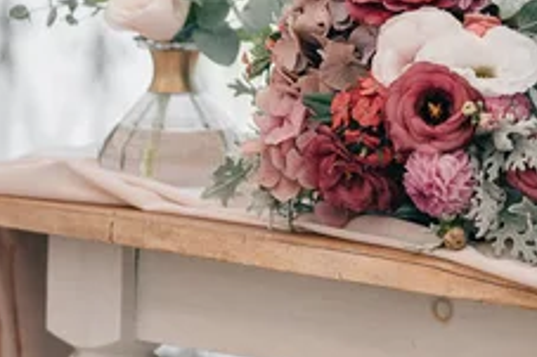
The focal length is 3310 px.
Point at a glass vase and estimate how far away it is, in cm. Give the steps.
Location: (171, 126)
Opposite edges: (162, 180), (183, 43)
Apparent size = √((183 - 162)² + (180 - 43)²) = 139 px
Actual size ≈ 11.2 cm
Distance = focal length × actual size / apparent size = 3310 × 11.2 / 139 = 266.7 cm
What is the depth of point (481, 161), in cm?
237.9
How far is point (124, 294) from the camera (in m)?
2.62
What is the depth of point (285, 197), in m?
2.45
